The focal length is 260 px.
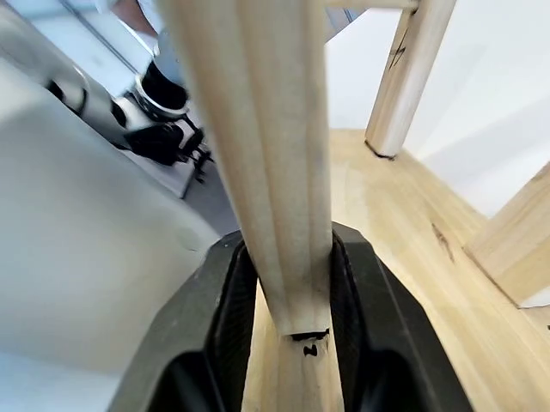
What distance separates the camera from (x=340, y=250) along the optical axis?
69 mm

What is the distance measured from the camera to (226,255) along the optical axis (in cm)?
6.7

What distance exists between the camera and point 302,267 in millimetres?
77

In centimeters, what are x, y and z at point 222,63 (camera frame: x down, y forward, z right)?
(-3.2, 5.4, -1.3)

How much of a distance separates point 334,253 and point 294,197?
21 millimetres

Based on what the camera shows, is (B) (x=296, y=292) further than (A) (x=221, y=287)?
Yes

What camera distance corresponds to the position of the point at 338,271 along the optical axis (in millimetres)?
69

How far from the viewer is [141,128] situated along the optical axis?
348 mm

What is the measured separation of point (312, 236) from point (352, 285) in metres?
0.017

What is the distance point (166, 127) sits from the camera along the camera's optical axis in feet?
1.181

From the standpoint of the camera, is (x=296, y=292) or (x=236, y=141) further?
(x=296, y=292)

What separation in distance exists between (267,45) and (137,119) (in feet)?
1.192

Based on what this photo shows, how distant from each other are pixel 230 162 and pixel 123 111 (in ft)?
1.197

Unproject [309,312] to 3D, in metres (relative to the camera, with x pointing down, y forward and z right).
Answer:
(0.034, 0.094, 0.009)

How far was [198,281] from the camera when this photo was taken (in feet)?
0.205

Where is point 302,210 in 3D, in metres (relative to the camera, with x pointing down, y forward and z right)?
(-0.002, 0.065, 0.004)

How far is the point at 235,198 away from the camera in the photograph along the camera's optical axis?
0.208 feet

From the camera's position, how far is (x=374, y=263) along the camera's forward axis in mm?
64

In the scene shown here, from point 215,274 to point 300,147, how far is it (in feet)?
0.118
